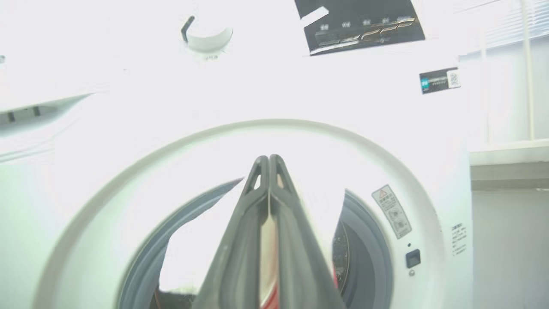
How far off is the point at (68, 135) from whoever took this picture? 17.5 centimeters
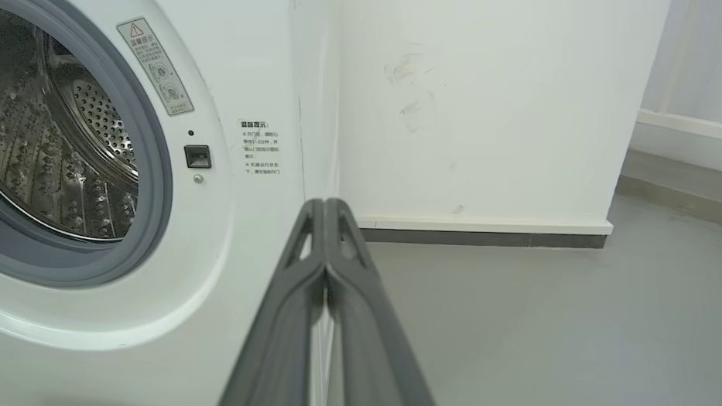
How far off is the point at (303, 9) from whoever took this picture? 29.8 centimeters
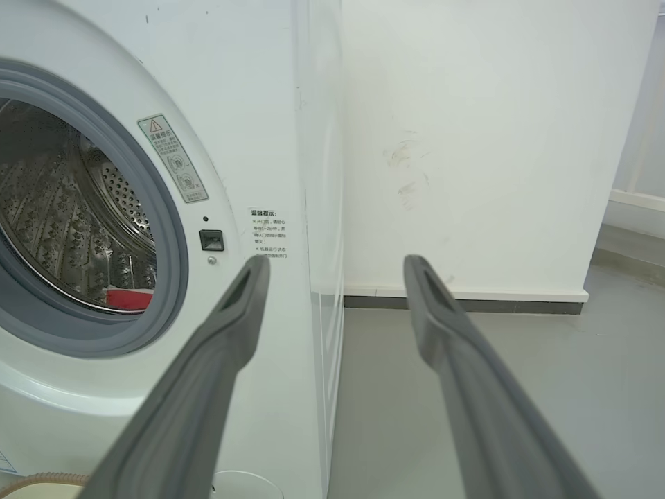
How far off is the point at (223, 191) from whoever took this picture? 31.8 centimeters
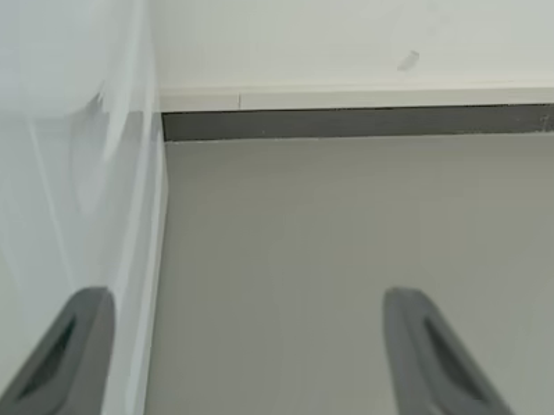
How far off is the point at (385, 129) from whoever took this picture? 94.4 centimeters
